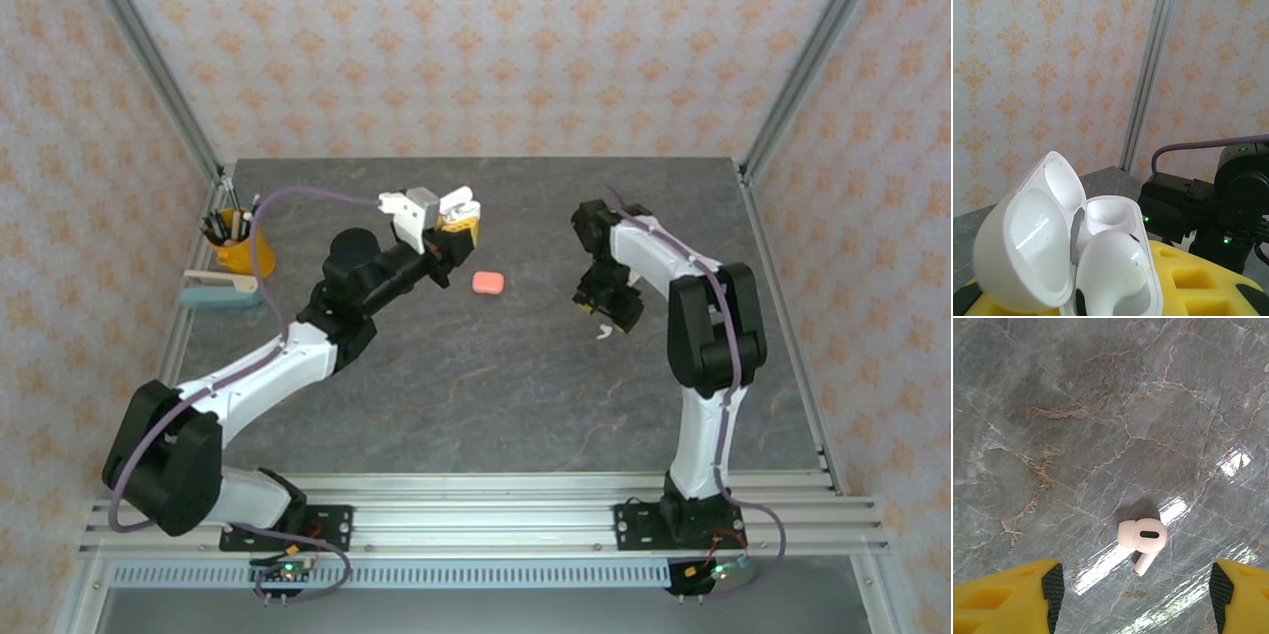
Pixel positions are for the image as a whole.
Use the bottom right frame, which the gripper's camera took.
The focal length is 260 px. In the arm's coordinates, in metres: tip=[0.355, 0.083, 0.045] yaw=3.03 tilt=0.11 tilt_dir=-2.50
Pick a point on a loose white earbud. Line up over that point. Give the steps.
Loose white earbud: at (1142, 538)
Where the gripper would land: (1133, 538)
Gap right in the image ≈ 0.004 m
Gap up in the image ≈ 0.000 m
Image right, in the arm's axes = (cos(yaw), sin(yaw)) = (cos(3.03), sin(3.03)) = (-0.994, 0.111)
Image up, in the arm's axes = (-sin(yaw), cos(yaw)) = (-0.111, -0.994)
Move = gap right × image right + gap up × image up = 0.004 × (-0.994, 0.111) + 0.000 × (-0.111, -0.994) = (-0.004, 0.000) m
Goal = tip + move = (0.355, 0.083) + (-0.004, 0.000) = (0.351, 0.083) m
Distance to move = √((-0.004)² + 0.000²) = 0.004 m
Lined up to begin with (within 0.02 m)? 0.004 < 0.02, so yes
